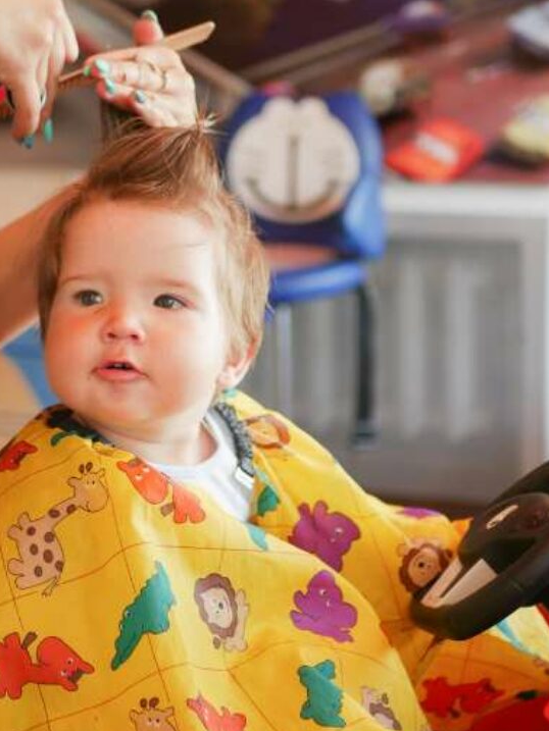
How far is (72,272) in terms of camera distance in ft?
5.96

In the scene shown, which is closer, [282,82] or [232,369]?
[232,369]

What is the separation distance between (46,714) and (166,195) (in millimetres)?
575

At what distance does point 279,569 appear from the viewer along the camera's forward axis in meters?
1.83

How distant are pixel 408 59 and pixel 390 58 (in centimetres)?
5

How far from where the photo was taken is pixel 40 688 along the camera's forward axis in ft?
5.51

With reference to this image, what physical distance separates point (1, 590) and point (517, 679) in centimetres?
67

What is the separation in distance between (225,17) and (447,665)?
9.56 ft

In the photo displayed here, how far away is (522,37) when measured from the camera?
14.4 feet

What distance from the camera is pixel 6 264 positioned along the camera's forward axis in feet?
6.77

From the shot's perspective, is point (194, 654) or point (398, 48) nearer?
point (194, 654)

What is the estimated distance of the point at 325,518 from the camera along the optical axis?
2.02 metres

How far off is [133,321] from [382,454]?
9.88ft

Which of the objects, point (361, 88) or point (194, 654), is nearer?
point (194, 654)

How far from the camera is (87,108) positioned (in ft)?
15.3

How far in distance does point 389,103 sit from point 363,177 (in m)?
0.39

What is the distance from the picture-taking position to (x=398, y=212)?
4587mm

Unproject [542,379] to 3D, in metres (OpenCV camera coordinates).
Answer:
(0.72, 0.04, 4.49)

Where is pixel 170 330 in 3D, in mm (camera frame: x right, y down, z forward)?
(-112, -37, 1792)

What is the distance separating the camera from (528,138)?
440 cm

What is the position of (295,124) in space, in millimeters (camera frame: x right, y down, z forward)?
(54, -621, 4281)
